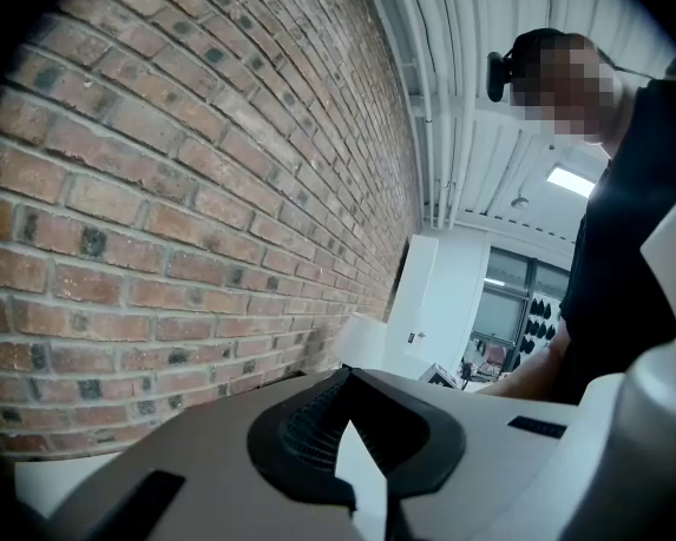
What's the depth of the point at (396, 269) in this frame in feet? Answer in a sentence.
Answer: The point at (396, 269) lies at roughly 5.7 feet from the camera.
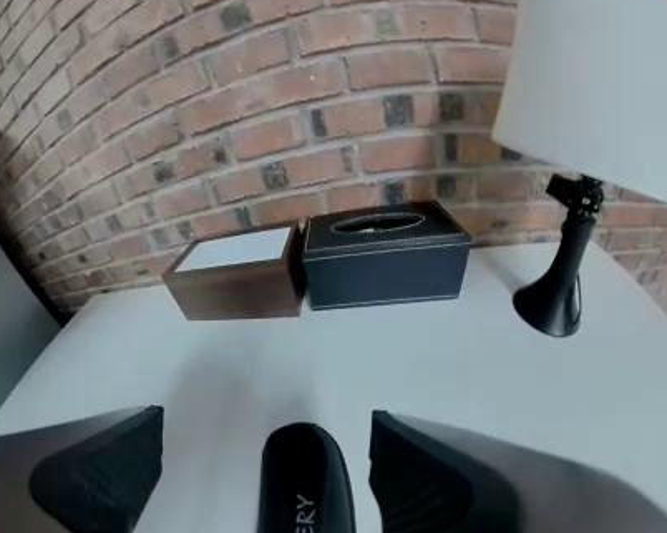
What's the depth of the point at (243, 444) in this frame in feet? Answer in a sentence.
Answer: The point at (243, 444) lies at roughly 0.7 feet from the camera.
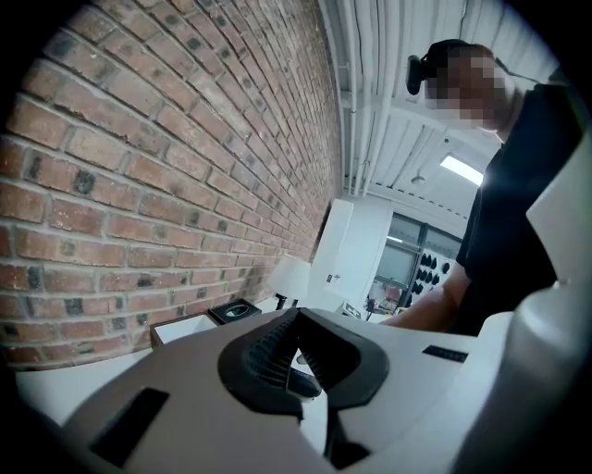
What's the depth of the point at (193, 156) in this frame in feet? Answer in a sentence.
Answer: The point at (193, 156) lies at roughly 0.9 feet from the camera.
